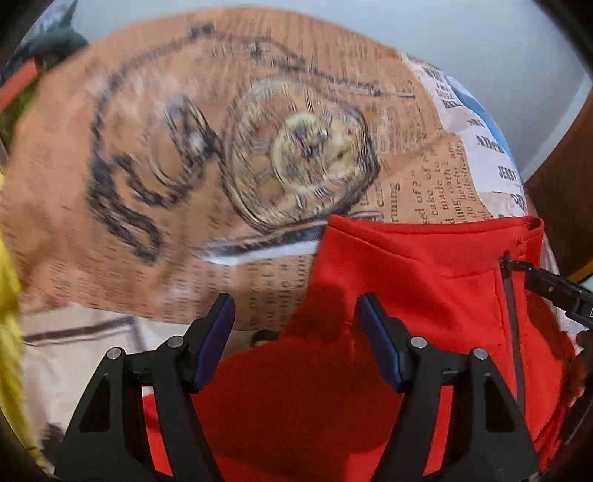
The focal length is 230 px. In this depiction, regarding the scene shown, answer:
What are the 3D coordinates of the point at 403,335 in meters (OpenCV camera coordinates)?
(0.042, 0.038, 0.077)

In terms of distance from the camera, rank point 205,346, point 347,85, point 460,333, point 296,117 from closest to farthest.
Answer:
point 205,346, point 460,333, point 296,117, point 347,85

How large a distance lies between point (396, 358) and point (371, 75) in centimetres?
25.0

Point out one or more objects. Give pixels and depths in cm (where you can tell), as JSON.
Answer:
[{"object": "red pullover", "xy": [426, 308], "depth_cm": 10.8}, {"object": "bedspread", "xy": [148, 223], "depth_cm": 11.2}, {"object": "dark zipper", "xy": [512, 318]}, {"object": "yellow garment", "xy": [9, 326]}]

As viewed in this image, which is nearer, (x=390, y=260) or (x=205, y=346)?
(x=205, y=346)

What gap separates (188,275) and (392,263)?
0.404ft

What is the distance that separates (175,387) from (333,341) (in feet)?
0.286

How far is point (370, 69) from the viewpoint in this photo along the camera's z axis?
188 millimetres

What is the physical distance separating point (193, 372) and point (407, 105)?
260 millimetres

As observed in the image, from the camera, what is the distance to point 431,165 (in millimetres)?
149

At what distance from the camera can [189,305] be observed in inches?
5.21

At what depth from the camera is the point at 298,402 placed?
3.74 inches

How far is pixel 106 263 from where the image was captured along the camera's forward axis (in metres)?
0.103

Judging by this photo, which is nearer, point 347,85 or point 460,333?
point 460,333

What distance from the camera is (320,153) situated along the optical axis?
0.484ft

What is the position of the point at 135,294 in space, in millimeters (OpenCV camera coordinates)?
(-106, 36, 118)

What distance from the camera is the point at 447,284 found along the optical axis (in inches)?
4.41

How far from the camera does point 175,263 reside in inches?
5.01
